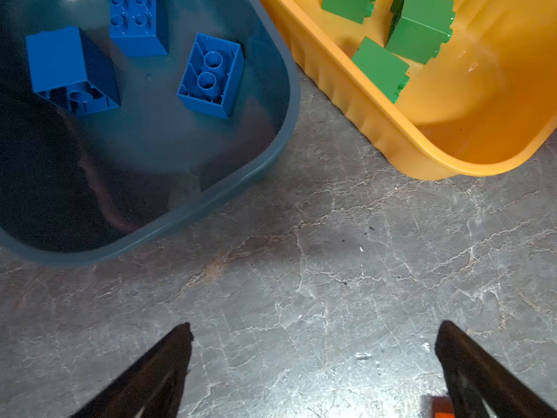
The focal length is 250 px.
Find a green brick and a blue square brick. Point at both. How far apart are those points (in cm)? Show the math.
Green brick: pixel (384, 68), depth ≈ 17.9 cm
Blue square brick: pixel (207, 91), depth ≈ 17.6 cm
Difference across the image ≈ 12.7 cm
Depth difference = 17.9 - 17.6 = 0.3 cm
Distance = √(difference across the image² + depth difference²) = √(12.7² + 0.3²) = 12.7 cm
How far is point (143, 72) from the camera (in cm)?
19.6
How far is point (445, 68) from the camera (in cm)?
22.1
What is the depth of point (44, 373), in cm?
16.0
